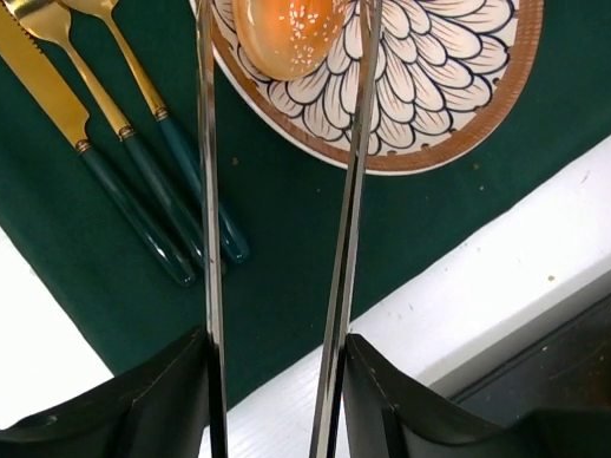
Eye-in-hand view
fingertip closer (the flower-patterned plate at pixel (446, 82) or the glazed round bun): The glazed round bun
